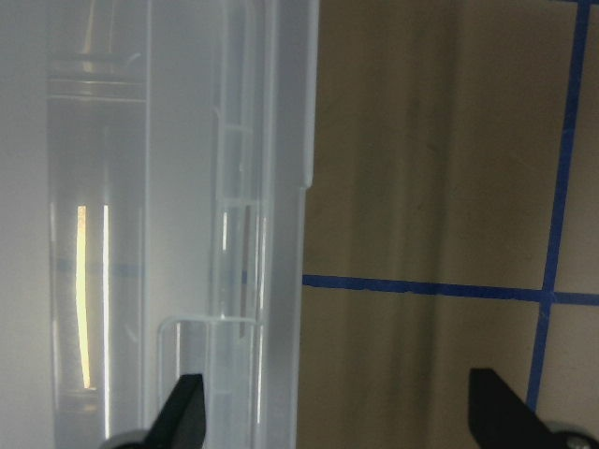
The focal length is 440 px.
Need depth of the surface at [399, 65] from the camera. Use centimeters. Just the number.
33.4
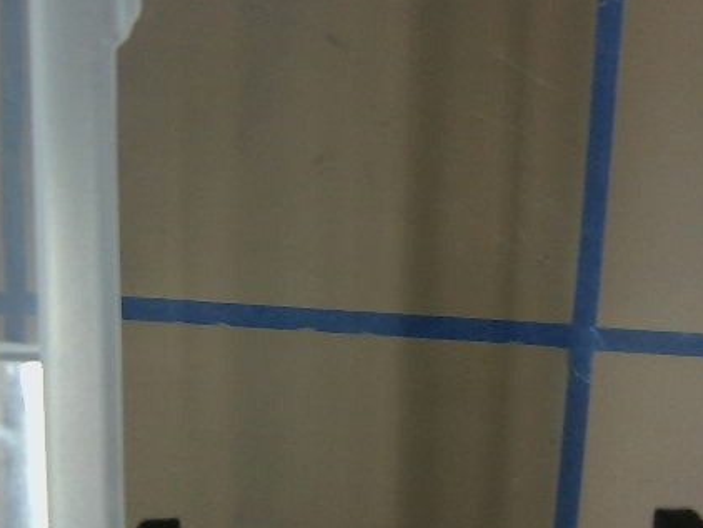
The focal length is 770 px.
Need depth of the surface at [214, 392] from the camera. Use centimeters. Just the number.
33.0
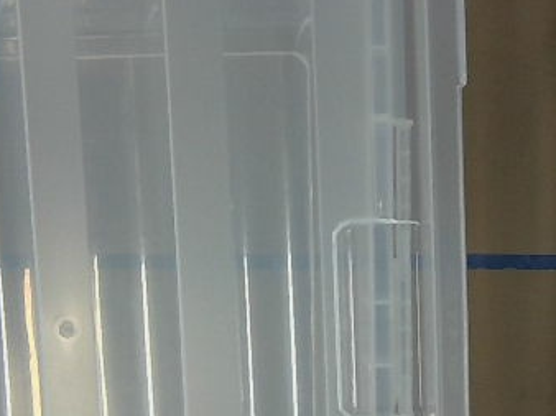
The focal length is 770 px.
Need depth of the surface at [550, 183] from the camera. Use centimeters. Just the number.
48.1
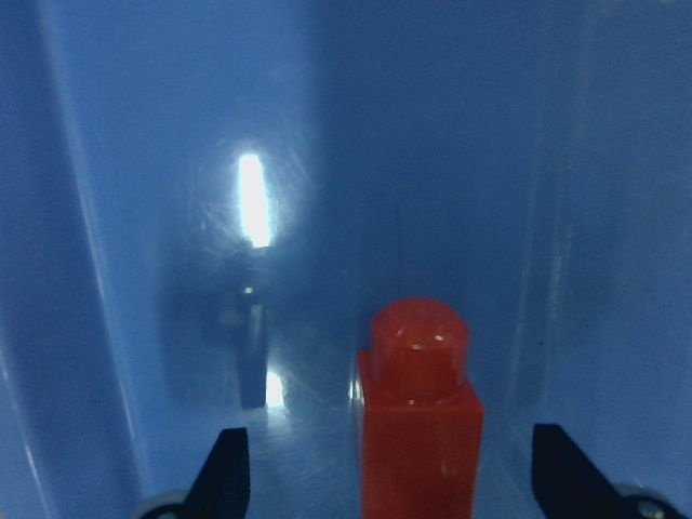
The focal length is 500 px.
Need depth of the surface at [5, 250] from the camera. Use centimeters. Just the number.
11.8
